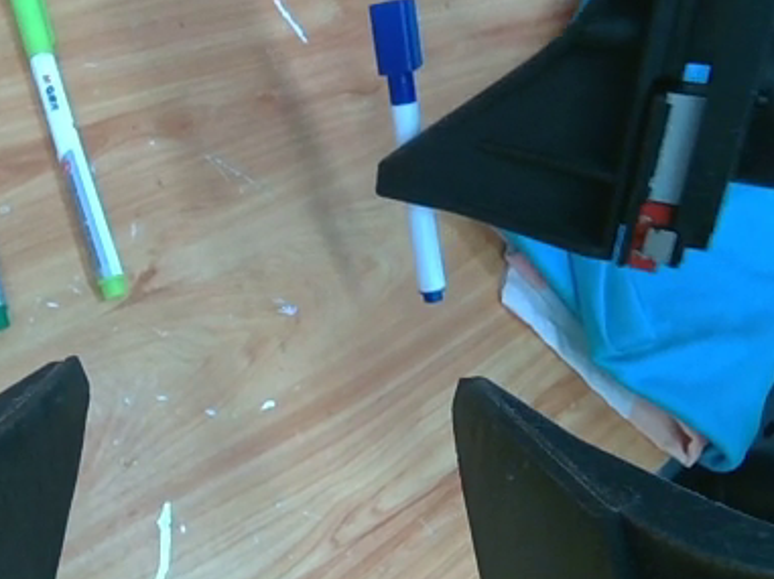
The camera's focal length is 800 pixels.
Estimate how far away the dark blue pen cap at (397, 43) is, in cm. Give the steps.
True size ~ 2.3 cm
Edge pixels: (391, 0), (402, 74)
Size in the image = sqrt((402 - 391)**2 + (74 - 0)**2) = 75 px
Distance from the camera = focal length * true size / size in the image = 800 * 2.3 / 75 = 24.5 cm
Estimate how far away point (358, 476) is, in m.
0.34
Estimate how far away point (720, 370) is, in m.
0.41
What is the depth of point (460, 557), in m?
0.36
